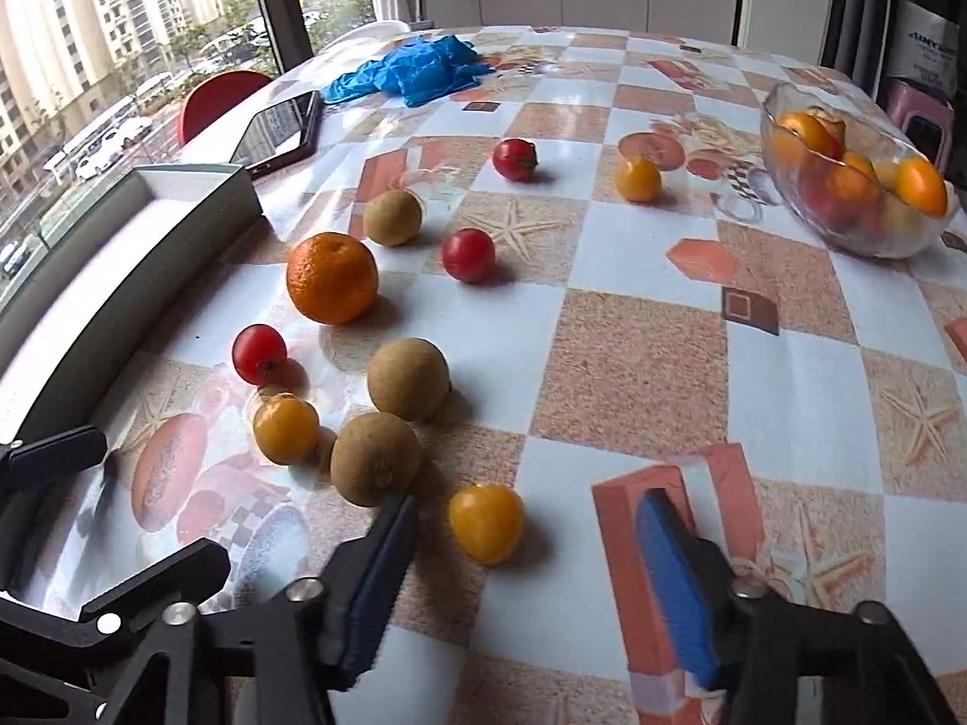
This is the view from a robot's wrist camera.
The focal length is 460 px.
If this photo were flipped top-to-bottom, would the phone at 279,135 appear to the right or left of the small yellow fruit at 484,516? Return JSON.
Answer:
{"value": "left"}
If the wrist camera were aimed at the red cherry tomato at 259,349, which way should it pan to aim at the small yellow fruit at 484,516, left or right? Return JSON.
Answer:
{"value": "right"}
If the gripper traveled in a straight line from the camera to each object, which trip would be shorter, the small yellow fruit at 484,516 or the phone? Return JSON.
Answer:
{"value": "the small yellow fruit"}
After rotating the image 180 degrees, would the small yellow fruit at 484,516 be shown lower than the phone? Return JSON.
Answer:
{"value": "no"}
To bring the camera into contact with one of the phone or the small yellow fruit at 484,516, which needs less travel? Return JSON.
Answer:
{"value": "the small yellow fruit"}
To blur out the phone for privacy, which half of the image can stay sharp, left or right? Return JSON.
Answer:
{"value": "right"}
